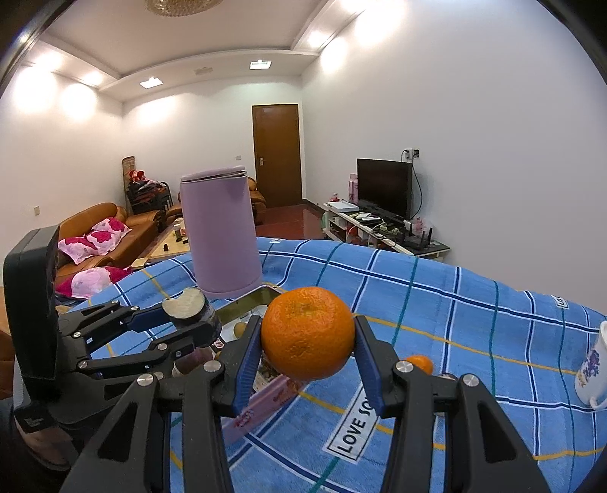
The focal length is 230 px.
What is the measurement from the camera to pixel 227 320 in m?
0.32

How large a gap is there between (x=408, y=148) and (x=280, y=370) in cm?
196.7

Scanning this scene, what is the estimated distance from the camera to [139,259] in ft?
4.65

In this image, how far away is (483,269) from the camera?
1.14 m

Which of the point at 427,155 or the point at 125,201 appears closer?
the point at 427,155

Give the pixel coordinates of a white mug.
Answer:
[591, 366]

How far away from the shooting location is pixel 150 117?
9.815ft

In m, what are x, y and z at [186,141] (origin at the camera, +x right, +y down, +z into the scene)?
(-2.201, -2.190, 3.433)

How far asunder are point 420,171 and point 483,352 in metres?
1.65

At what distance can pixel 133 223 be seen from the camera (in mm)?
2669

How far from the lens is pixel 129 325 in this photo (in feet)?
0.48

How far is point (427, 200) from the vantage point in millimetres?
1538

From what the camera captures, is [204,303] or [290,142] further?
[290,142]

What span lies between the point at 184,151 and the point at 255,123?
1.42 m

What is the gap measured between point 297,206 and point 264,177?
846mm

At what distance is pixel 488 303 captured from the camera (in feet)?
0.92

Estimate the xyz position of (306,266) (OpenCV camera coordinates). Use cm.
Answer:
(0.0, 0.9, 44.1)

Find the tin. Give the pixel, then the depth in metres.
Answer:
[251,302], 0.348 metres
